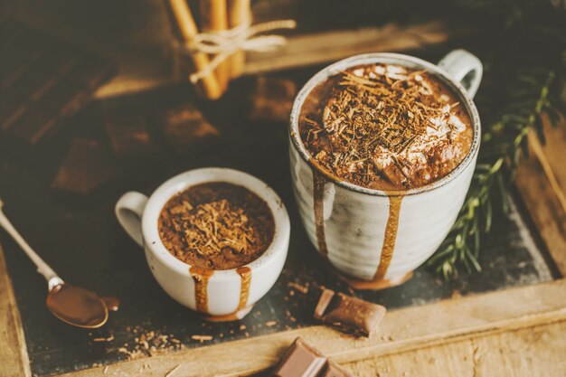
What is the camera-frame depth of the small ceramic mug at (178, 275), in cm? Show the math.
Edge pixels: (116, 217), (290, 218)
True size parallel to the image plane: about 9.0 cm
Apparent size = sqrt((290 - 116)^2 + (218 - 217)^2) = 174 px
Focal length: about 1060 px
Depth = focal length * true size / apparent size = 1060 * 9.0 / 174 = 54.8 cm
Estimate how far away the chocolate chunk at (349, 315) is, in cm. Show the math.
Edge pixels: (316, 303), (380, 323)
True size parallel to the image plane: about 3.5 cm
Apparent size = sqrt((380 - 316)^2 + (323 - 303)^2) = 67 px
Depth = focal length * true size / apparent size = 1060 * 3.5 / 67 = 55.4 cm
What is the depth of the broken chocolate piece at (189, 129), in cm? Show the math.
Edge pixels: (166, 144), (215, 126)
True size parallel to the image plane: about 3.0 cm
Apparent size = sqrt((215 - 166)^2 + (144 - 126)^2) = 52 px
Depth = focal length * true size / apparent size = 1060 * 3.0 / 52 = 61.2 cm
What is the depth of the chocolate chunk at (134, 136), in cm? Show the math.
Edge pixels: (108, 138), (154, 138)
True size parallel to the image plane: about 2.7 cm
Apparent size = 154 - 108 = 46 px
Depth = focal length * true size / apparent size = 1060 * 2.7 / 46 = 62.2 cm
